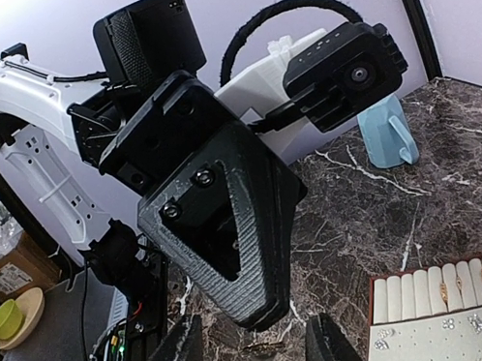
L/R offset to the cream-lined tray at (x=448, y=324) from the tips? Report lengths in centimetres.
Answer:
17.6 cm to the right.
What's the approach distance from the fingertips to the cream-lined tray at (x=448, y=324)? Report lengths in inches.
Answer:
3.6 in.
